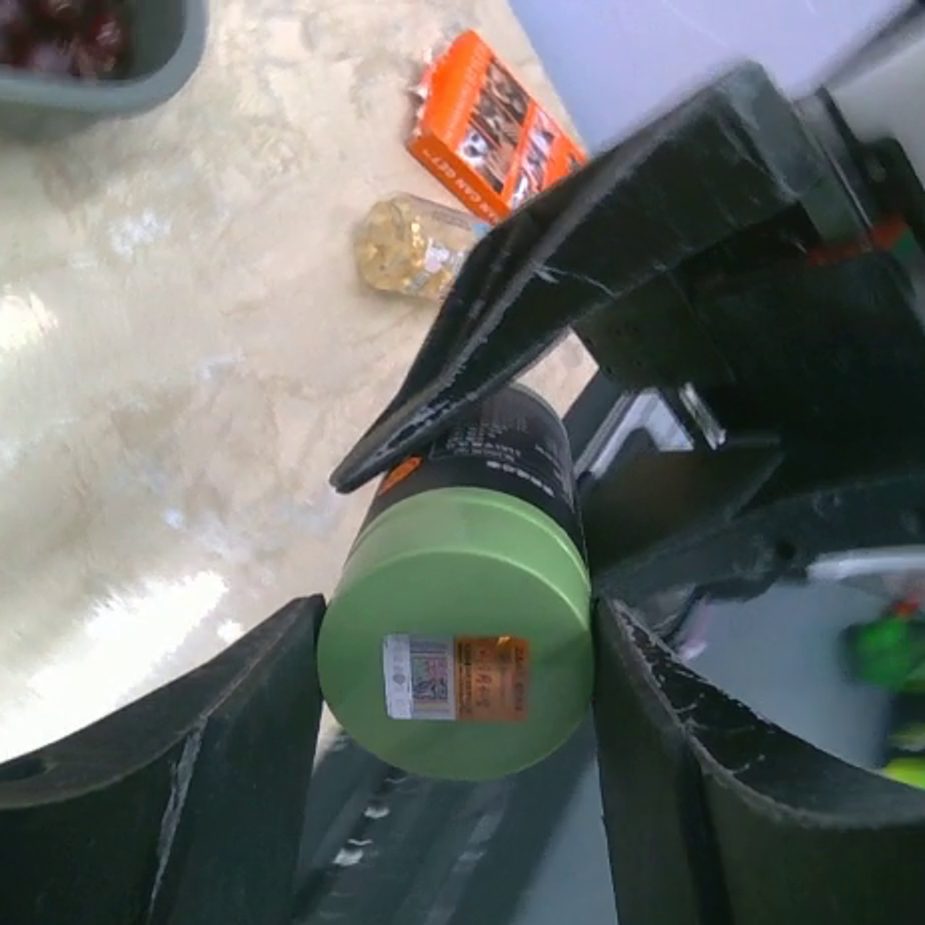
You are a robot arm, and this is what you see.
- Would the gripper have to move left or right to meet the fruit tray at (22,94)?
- Pretty sure it's left.
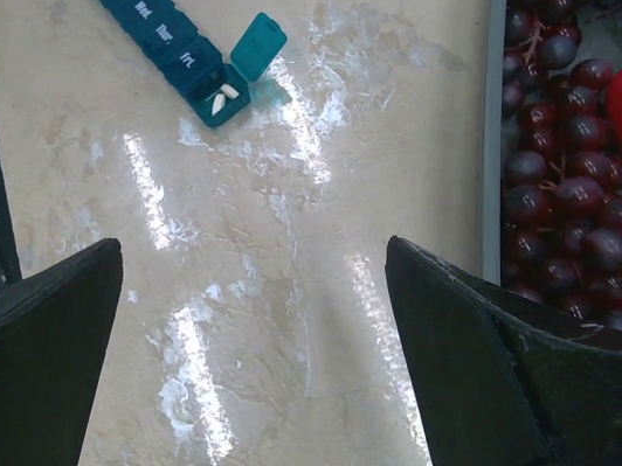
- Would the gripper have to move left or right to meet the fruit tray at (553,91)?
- Pretty sure it's right.
